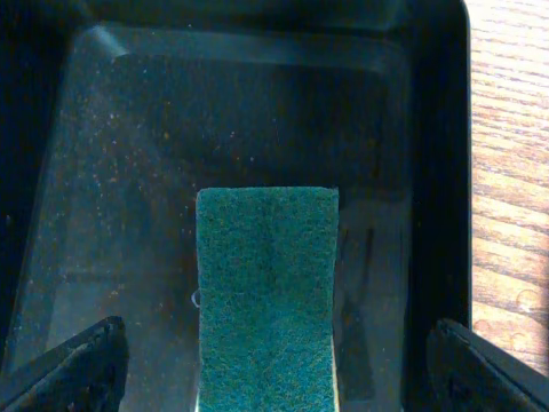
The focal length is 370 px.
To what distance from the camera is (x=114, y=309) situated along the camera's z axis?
0.163 metres

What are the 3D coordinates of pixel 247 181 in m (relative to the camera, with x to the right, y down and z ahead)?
(-0.012, -0.011, 0.173)

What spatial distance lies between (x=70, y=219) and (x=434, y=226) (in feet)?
0.527

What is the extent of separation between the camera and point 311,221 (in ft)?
0.470

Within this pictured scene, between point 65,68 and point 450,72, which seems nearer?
point 450,72

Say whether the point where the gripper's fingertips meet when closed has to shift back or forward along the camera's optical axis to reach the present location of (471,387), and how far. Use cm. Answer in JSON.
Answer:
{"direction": "back", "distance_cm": 1.9}

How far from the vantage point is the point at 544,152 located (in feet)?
0.578

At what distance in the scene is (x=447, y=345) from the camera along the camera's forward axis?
0.085 metres

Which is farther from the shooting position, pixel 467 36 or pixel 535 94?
pixel 535 94

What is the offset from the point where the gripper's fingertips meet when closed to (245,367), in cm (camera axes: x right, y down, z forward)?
(-1.1, 2.5, 3.8)

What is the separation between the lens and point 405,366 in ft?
0.508

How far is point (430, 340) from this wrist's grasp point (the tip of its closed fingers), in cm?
4.0

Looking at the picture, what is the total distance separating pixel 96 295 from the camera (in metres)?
0.164

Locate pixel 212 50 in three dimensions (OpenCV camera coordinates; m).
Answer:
(-0.031, -0.078, 0.186)

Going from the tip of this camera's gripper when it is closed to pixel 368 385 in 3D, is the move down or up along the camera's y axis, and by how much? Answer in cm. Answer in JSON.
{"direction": "down", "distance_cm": 4.1}

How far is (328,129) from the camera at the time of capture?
0.177 m

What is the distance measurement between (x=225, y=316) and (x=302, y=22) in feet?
0.462

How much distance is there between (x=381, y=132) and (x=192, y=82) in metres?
0.095

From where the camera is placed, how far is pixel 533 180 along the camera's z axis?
0.174m

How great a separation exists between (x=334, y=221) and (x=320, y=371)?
55 mm

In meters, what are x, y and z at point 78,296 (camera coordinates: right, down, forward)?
(-0.087, 0.040, 0.164)

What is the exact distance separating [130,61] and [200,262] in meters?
0.113

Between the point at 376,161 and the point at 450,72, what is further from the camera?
the point at 376,161

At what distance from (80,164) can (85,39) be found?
65 millimetres

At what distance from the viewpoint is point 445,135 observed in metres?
0.152
